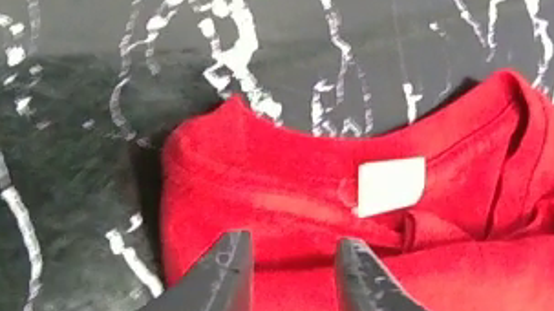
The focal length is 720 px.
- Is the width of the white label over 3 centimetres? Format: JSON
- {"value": false}
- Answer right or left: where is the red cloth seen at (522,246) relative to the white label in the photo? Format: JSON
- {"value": "right"}
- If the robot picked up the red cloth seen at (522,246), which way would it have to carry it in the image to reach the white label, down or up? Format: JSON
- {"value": "up"}
